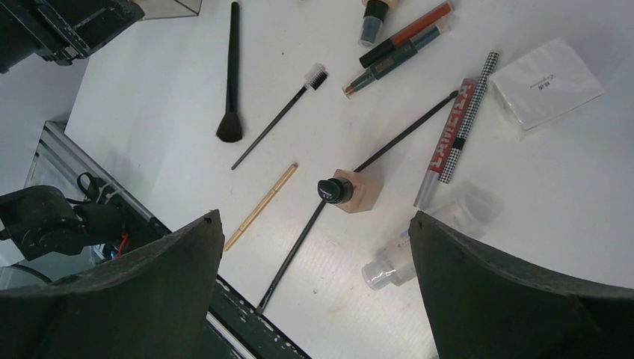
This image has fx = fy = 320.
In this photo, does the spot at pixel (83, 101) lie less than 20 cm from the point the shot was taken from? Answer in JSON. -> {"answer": false}
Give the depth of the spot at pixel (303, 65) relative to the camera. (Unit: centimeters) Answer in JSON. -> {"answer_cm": 39.0}
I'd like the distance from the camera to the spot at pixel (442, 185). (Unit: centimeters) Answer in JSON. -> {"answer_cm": 31.6}
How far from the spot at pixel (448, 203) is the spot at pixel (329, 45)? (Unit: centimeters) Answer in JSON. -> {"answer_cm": 22.2}
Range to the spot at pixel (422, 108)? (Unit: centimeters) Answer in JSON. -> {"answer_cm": 32.8}
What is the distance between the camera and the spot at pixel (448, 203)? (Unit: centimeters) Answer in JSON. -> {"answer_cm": 31.1}
